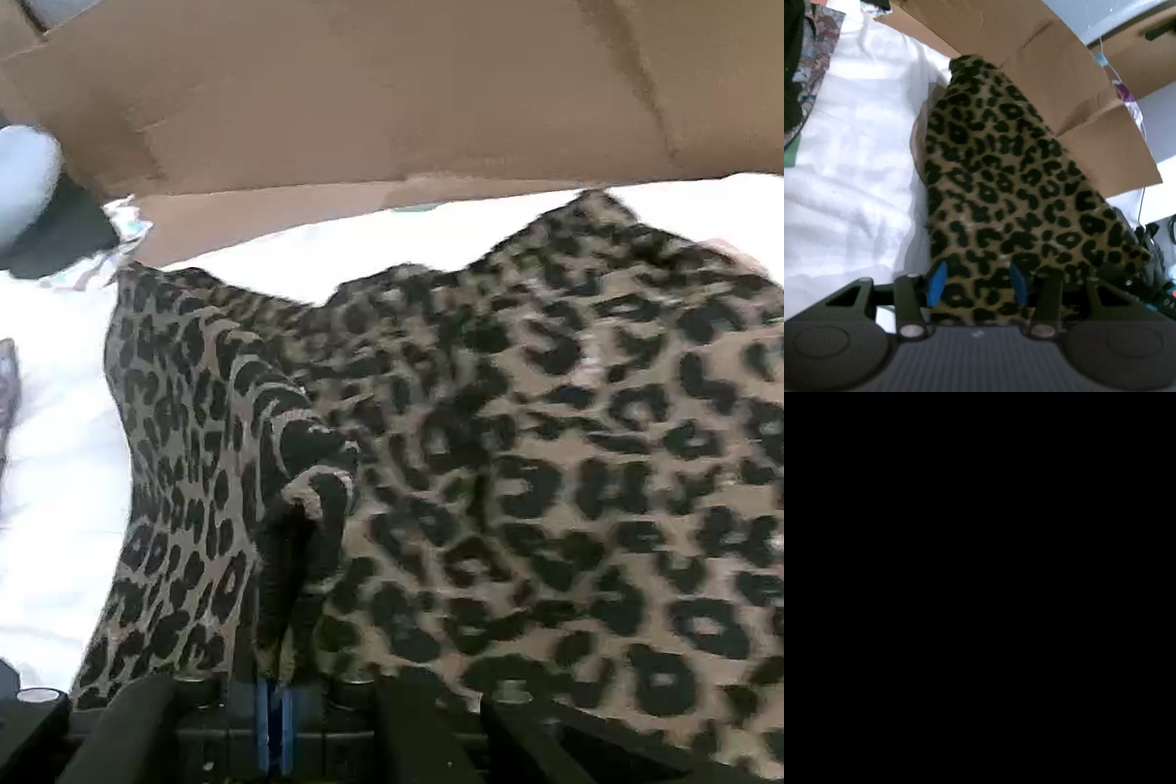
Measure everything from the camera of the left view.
* **measured depth of the leopard-print fabric garment at <620, 496>:** 0.253 meters
* **the point at <291, 247> depth estimate:** 0.481 meters
* **far object the point at <100, 431> vs the point at <260, 769>:** the point at <100, 431>
* **estimated depth of the point at <559, 114>:** 0.401 meters
* **range the point at <31, 604> to the leopard-print fabric garment at <620, 496>:** 0.311 meters
* **Euclidean distance the point at <502, 179> to the point at <578, 134>:** 0.074 meters
* **larger camera distance the point at <502, 179> or the point at <578, 134>:** the point at <502, 179>
* **d(the point at <100, 431>, the point at <291, 247>):** 0.180 meters
